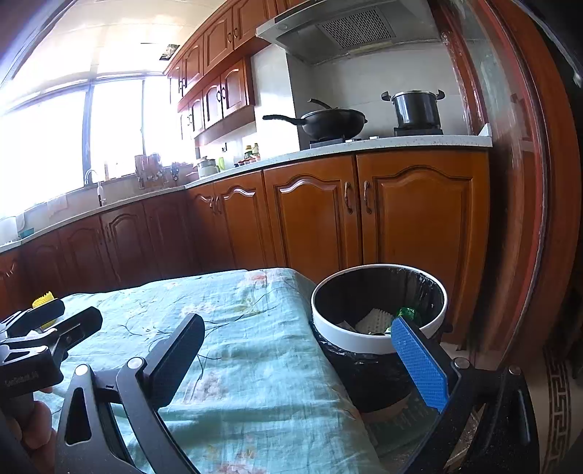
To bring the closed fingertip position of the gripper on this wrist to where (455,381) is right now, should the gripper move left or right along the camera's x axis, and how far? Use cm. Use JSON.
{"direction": "right", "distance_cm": 5.5}

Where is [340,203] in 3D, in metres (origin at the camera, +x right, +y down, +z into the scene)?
(0.161, -0.171, 0.799)

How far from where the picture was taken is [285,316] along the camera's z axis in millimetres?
318

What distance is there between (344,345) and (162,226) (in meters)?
1.587

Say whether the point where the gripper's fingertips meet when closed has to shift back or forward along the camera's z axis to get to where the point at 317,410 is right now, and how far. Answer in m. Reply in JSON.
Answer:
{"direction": "forward", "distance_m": 0.034}

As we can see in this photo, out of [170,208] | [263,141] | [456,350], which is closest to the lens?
[456,350]

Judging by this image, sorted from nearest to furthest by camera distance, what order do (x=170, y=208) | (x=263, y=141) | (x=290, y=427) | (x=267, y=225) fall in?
(x=290, y=427), (x=267, y=225), (x=263, y=141), (x=170, y=208)

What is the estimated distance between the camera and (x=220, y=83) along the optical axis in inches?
52.08

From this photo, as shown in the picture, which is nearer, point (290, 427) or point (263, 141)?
point (290, 427)

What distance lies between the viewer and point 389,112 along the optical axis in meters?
1.026

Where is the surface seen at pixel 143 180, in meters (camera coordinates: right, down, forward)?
(-1.304, -0.597, 1.534)

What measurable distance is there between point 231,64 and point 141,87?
128.4cm

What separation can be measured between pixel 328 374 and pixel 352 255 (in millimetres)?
663

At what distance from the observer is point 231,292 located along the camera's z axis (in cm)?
42.5

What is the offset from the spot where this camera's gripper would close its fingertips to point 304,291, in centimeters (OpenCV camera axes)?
(1.6, 4.5, 31.5)

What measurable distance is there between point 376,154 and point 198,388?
752mm

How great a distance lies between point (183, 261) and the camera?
5.139 feet

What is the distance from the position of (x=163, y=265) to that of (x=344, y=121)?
149.1cm

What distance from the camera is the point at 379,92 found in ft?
3.293

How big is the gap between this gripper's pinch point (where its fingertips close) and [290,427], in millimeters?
117

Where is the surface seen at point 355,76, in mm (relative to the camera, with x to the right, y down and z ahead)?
(364, -1060, 1039)

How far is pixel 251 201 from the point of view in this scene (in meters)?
1.097

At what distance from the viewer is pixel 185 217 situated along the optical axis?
1552 mm

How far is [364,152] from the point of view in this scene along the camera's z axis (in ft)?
2.222

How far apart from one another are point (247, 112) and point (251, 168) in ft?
2.394

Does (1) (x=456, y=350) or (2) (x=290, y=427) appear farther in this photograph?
(1) (x=456, y=350)
